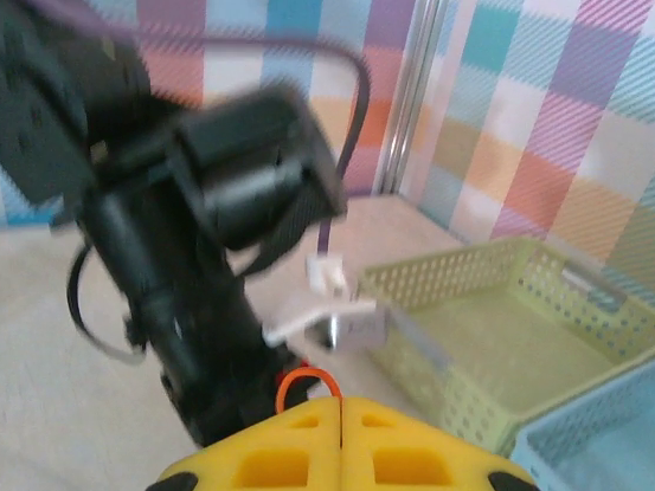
In this image, the depth of pixel [15, 488] is roughly 31 centimetres.
The z-distance from the camera to pixel [323, 17] is 70 centimetres.
Measured from the camera, pixel [217, 26] is 64 centimetres away.
